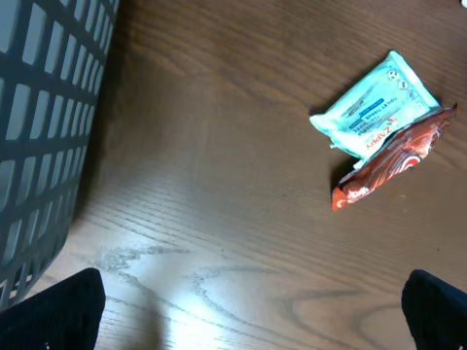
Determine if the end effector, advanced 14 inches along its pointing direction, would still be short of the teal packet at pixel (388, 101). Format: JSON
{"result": false}
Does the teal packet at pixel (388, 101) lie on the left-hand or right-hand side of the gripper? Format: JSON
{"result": "right"}
